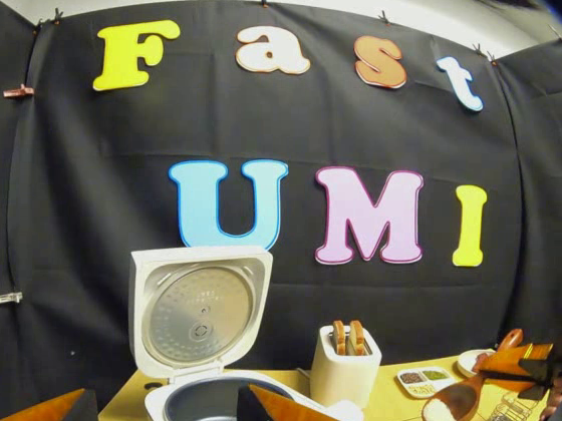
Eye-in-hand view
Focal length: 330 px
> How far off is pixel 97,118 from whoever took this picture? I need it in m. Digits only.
0.828
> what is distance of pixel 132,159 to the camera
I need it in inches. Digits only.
32.7
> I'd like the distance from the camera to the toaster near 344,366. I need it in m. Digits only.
0.577
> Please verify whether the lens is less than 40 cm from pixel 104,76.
no
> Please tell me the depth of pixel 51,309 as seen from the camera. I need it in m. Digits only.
0.723
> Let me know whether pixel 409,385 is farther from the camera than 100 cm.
no
